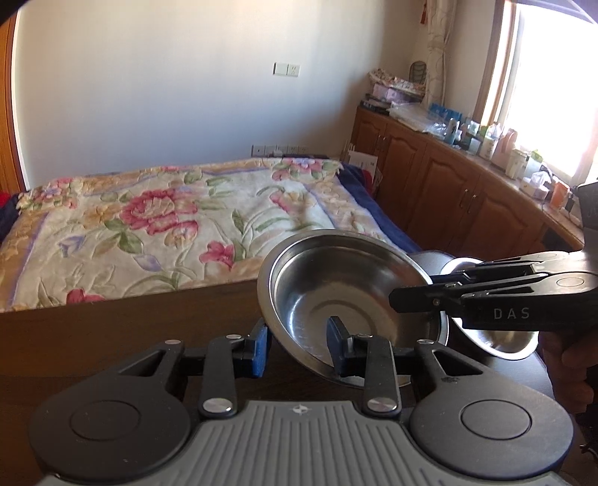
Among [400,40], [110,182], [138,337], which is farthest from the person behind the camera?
[400,40]

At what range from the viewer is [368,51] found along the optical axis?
1502 mm

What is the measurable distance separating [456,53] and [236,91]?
56.88 inches

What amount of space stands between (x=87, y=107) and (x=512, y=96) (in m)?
2.558

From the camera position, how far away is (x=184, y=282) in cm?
57.9

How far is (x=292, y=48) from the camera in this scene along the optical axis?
4.504 feet

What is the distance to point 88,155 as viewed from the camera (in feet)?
4.262

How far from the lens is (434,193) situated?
1.304m

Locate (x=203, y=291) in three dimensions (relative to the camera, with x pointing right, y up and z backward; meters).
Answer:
(-0.087, -0.027, -0.232)

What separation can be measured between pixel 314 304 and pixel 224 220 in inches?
25.63

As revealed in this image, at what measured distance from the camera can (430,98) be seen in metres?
1.440

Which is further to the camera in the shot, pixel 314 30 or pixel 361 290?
pixel 314 30

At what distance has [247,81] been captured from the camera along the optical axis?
1436 mm

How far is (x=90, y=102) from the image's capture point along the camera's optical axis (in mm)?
1106

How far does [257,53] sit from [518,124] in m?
1.619

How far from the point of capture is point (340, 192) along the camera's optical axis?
1024 mm

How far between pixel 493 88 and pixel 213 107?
1.711 m

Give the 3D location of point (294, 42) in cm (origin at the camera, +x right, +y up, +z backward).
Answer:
(-5.4, 135.8, -134.3)

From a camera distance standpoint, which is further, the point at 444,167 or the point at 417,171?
the point at 417,171

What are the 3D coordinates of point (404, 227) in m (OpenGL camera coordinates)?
(0.595, 0.196, -1.562)

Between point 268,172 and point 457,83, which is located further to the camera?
point 457,83

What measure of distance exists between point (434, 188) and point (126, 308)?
1.434m

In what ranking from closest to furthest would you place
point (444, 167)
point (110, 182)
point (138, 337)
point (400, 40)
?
point (138, 337) → point (110, 182) → point (444, 167) → point (400, 40)
